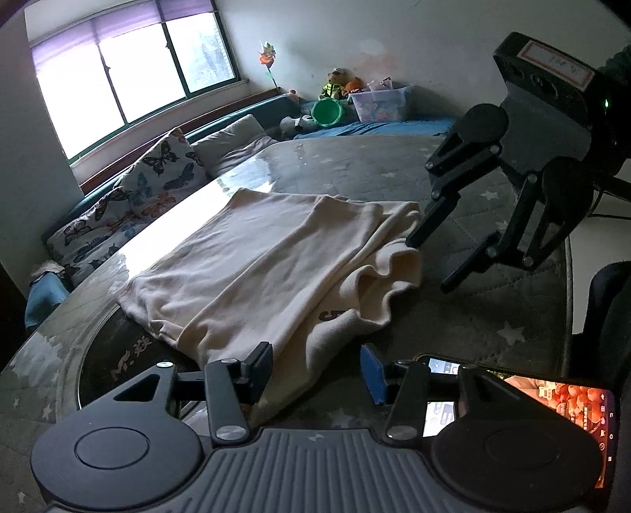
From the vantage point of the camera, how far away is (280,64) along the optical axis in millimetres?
2311

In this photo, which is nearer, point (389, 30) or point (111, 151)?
point (389, 30)

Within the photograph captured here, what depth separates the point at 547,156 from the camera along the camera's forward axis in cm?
14.7

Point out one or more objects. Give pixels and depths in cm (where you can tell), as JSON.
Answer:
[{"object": "dark chair", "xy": [607, 316]}, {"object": "dark round inset", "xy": [118, 367], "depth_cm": 26.0}, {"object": "cream garment", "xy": [276, 268], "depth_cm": 28.2}, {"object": "lit phone", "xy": [552, 399], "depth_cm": 12.2}, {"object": "grey quilted table cover", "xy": [473, 316], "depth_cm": 19.6}]

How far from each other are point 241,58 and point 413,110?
2.033 metres

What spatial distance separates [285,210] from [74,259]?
1616 mm

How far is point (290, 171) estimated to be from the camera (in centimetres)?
54.7

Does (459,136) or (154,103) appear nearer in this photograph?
(459,136)

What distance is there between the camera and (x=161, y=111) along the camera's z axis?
2.132 metres

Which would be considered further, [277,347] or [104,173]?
[104,173]

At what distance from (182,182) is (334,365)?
1.889 metres

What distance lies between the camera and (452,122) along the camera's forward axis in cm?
160.9

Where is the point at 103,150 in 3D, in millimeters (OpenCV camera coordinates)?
(-1824, -1100, 1865)

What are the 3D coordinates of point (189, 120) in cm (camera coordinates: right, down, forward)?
(-122.2, -152.0, 235.3)

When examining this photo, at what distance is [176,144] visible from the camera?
1680 millimetres

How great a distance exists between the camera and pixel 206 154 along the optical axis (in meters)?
1.836

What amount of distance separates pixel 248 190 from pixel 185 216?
15.6 cm

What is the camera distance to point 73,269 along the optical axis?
1.234m
